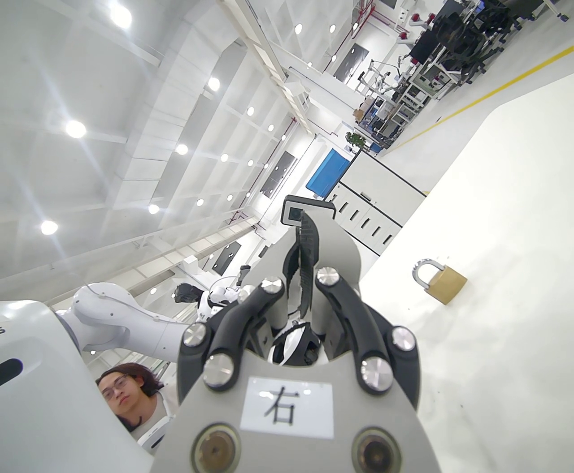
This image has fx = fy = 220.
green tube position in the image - can't see any green tube
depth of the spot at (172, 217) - 467 cm
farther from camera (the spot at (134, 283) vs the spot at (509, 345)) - the spot at (134, 283)
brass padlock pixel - (444, 281)
